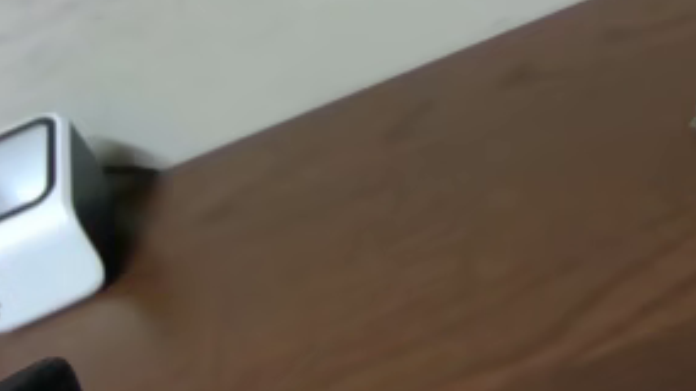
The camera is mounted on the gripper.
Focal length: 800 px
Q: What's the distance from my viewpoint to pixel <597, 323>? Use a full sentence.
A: In this image, the depth of pixel <597, 323> is roughly 33.1 cm.
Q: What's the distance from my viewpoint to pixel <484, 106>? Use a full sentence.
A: In this image, the depth of pixel <484, 106> is roughly 52.9 cm.
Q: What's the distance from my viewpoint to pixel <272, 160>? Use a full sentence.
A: In this image, the depth of pixel <272, 160> is roughly 59.8 cm.
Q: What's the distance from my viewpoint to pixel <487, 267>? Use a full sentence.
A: In this image, the depth of pixel <487, 267> is roughly 39.3 cm.
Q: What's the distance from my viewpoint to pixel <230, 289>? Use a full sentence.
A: In this image, the depth of pixel <230, 289> is roughly 47.7 cm.
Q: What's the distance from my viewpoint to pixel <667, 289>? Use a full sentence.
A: In this image, the depth of pixel <667, 289> is roughly 32.8 cm.
